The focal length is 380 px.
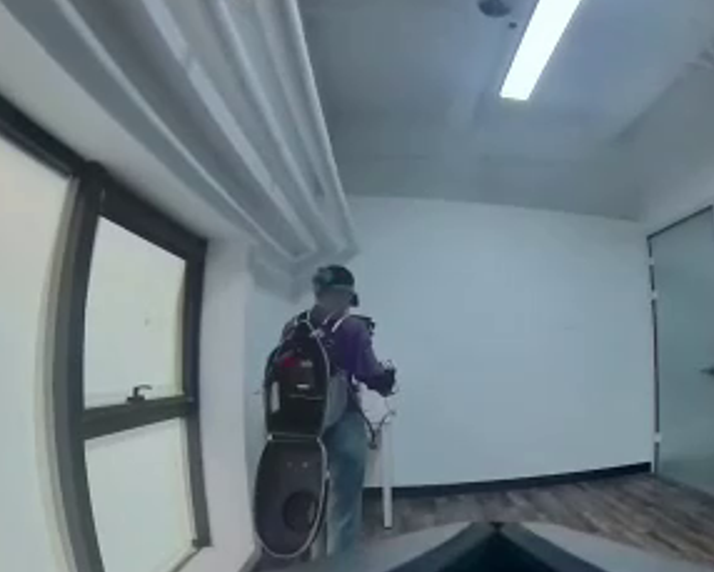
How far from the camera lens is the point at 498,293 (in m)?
2.945

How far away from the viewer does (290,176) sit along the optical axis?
1.940 meters

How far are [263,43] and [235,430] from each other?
1.762 meters

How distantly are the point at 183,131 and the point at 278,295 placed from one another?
151.6 centimetres

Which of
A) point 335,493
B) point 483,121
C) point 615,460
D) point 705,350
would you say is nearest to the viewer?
point 335,493

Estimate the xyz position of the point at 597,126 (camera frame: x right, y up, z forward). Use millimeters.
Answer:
(2143, 1608, 2945)

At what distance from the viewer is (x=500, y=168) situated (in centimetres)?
321.9

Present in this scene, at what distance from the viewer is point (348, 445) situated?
145.2 cm

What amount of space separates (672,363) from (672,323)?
35.8 centimetres

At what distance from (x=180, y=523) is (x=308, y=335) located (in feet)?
4.458

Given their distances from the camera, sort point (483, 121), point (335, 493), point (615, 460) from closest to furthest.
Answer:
point (335, 493) → point (615, 460) → point (483, 121)

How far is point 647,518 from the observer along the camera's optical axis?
1640 mm

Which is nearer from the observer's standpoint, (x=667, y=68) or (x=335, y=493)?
(x=335, y=493)

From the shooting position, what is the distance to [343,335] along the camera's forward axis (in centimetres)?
153.9

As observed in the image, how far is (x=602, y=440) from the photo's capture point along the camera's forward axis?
255.1 cm

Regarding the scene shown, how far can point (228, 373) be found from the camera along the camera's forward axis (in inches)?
81.49

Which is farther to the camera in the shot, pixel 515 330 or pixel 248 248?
pixel 515 330

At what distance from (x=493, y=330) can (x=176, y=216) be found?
231.8cm

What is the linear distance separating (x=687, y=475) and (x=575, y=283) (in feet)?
6.411

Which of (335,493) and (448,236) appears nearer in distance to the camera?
(335,493)

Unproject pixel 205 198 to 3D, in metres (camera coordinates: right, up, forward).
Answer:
(-0.674, 0.385, 1.724)

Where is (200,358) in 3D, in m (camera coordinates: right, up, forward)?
(-0.866, -0.376, 2.105)

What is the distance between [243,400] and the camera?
204.3cm
